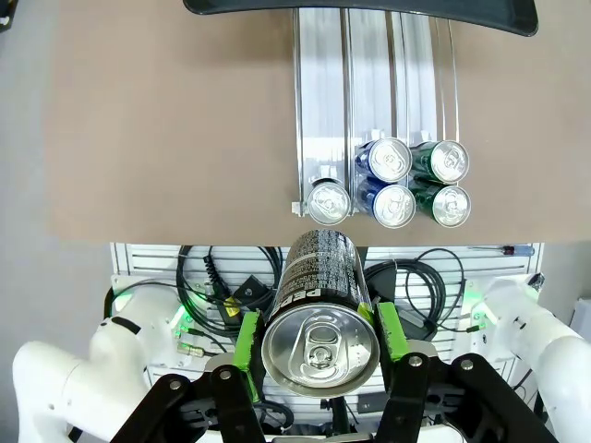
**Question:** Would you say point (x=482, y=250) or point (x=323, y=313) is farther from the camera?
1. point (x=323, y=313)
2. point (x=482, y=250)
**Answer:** 2

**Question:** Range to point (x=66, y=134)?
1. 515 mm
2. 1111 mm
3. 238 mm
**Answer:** 1

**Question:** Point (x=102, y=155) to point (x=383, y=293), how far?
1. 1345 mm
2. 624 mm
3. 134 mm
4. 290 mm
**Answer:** 2

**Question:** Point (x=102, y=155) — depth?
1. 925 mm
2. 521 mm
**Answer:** 2

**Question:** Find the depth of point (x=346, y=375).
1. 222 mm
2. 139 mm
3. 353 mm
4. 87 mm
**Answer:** 2

